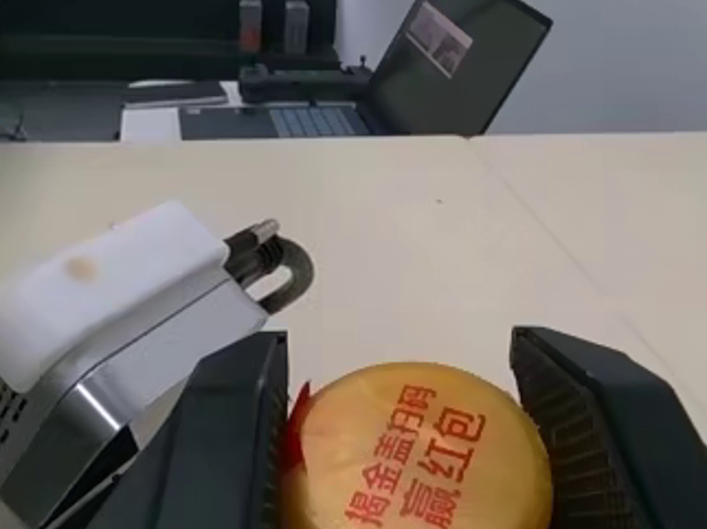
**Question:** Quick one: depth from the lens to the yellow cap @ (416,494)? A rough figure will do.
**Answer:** About 3 inches

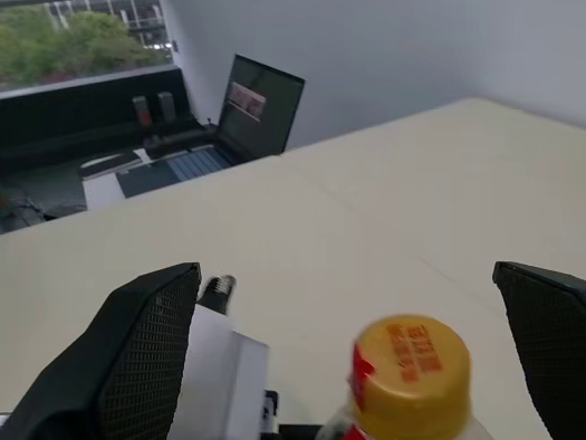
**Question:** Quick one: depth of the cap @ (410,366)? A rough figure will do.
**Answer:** About 4 inches

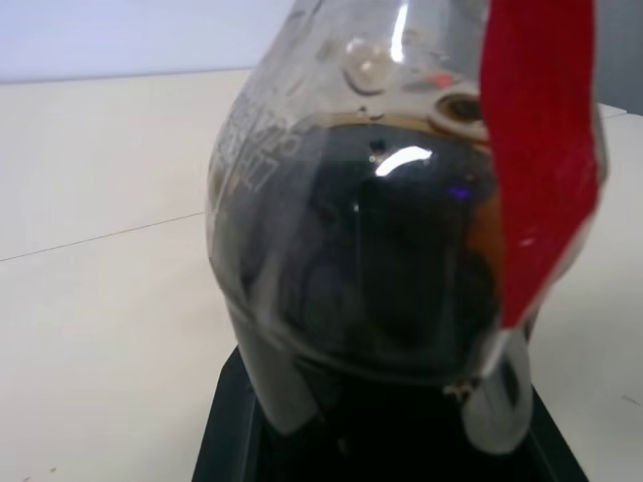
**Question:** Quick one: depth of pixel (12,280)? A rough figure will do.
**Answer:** About 8 inches

